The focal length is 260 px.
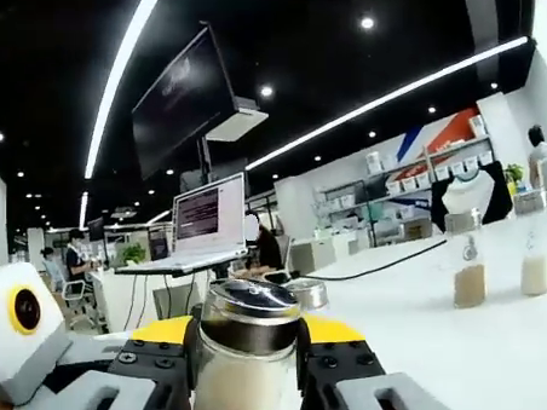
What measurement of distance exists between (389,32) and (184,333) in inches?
137.24

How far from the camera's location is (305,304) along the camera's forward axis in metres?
0.23

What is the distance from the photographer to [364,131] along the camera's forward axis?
5.18 m

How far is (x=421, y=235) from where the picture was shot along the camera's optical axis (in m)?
4.13

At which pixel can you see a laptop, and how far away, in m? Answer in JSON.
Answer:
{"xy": [207, 223], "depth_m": 0.824}

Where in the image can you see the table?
(516,362)

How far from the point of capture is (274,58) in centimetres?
277.1

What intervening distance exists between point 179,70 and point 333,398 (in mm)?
941

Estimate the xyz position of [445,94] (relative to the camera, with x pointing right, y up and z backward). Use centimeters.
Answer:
(349.1, 214.0, -387.3)

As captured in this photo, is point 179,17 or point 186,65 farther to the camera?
point 179,17

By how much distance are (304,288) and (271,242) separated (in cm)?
231.1

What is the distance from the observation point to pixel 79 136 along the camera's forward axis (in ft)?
9.97

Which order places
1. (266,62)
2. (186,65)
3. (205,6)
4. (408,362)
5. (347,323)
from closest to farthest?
1. (408,362)
2. (347,323)
3. (186,65)
4. (205,6)
5. (266,62)

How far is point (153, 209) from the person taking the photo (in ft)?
18.42

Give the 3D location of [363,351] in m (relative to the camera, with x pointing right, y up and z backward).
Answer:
(0.032, -0.049, -0.072)

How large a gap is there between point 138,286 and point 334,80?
11.745 ft

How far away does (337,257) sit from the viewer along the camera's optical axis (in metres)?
3.44

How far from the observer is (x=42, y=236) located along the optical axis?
4496 millimetres

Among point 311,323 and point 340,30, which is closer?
point 311,323
